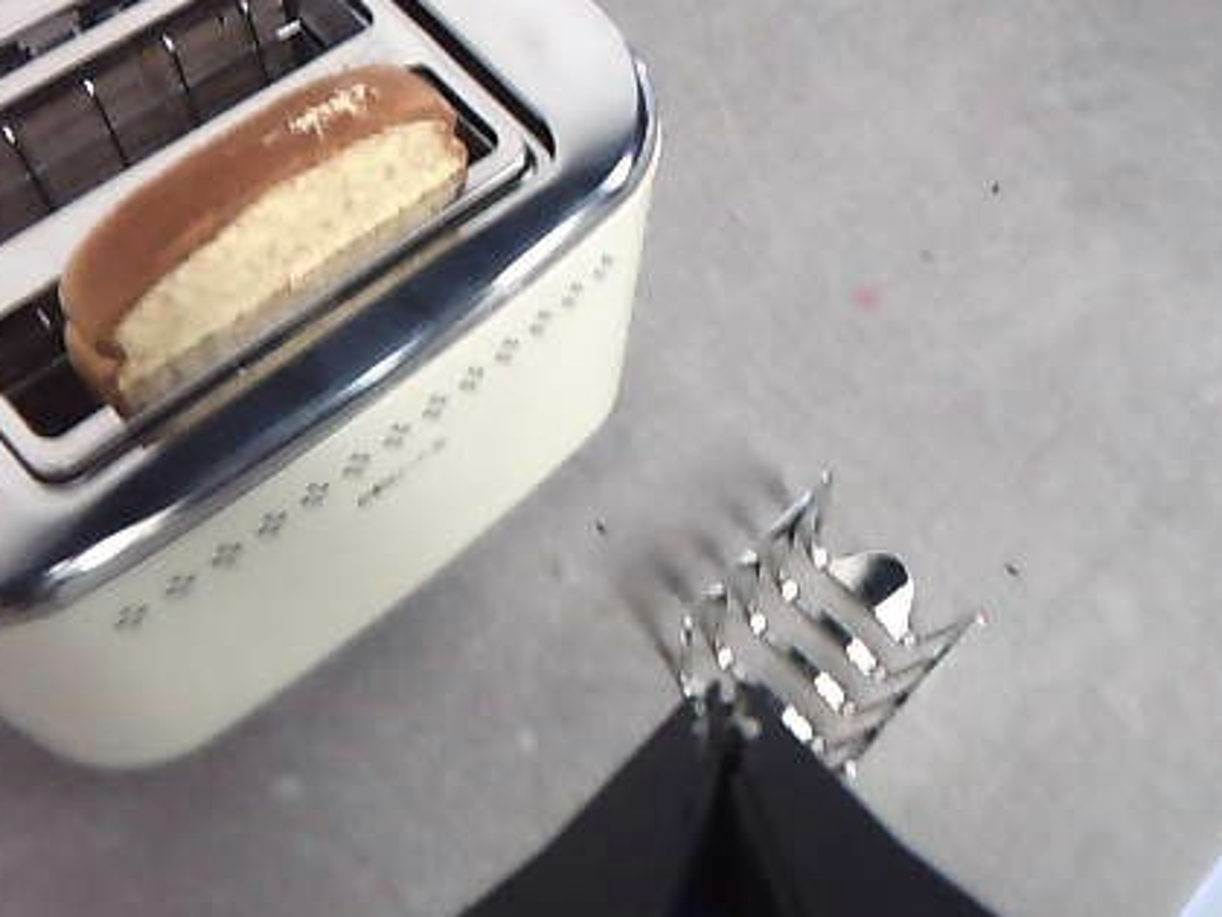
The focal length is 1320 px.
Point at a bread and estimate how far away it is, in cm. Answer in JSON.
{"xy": [298, 196], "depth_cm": 30.3}
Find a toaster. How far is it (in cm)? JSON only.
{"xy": [123, 583], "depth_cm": 31.8}
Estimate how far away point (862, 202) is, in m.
0.599
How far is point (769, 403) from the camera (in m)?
0.551
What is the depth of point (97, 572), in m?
0.311
